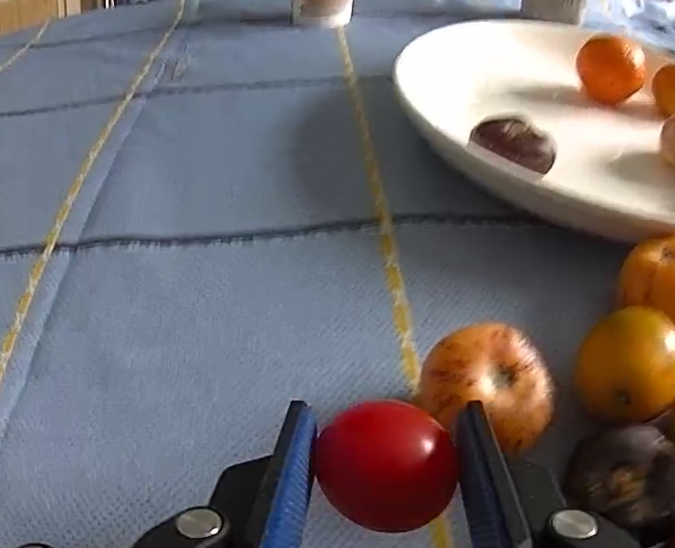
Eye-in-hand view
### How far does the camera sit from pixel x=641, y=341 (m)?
0.151 m.

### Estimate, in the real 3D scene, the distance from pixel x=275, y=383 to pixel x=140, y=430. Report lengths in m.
0.049 m.

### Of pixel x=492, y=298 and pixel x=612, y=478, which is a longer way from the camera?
Pixel x=492, y=298.

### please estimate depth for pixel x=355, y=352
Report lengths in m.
0.196 m.

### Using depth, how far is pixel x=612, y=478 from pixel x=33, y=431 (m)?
0.186 m.

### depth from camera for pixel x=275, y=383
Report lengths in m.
0.187 m.

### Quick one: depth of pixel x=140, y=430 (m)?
0.173 m.

